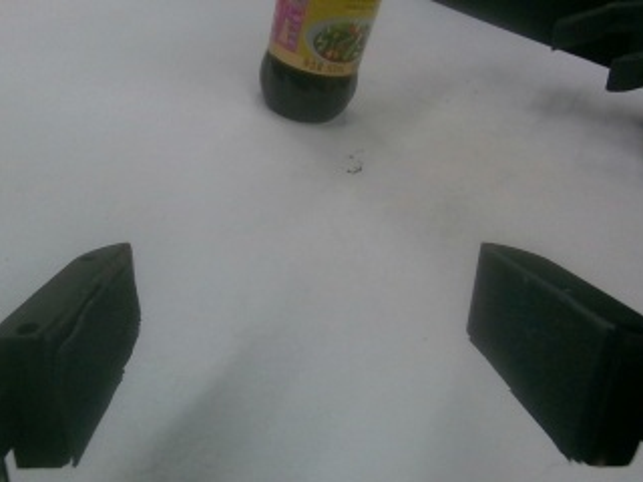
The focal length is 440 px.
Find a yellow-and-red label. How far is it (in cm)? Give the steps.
Position in the image: (322, 27)
Edges: (272, 38), (366, 38)
Apparent span = 366 - 272 = 94 px
Actual span: about 5.6 cm
Distance from the camera = focal length * actual span / apparent span = 440 * 5.6 / 94 = 26.2 cm
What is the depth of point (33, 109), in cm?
24.8
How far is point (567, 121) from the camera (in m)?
0.375
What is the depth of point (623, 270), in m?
0.241
